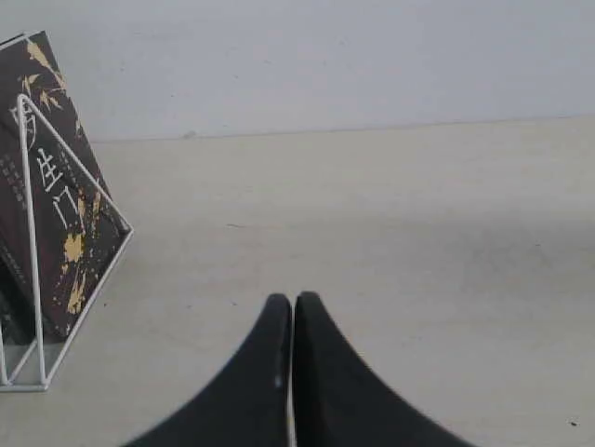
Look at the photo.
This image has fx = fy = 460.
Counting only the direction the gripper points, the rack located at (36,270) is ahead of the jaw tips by 19 cm.
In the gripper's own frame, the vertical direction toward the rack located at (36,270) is down.
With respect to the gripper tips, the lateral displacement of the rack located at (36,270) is 18 cm to the left.
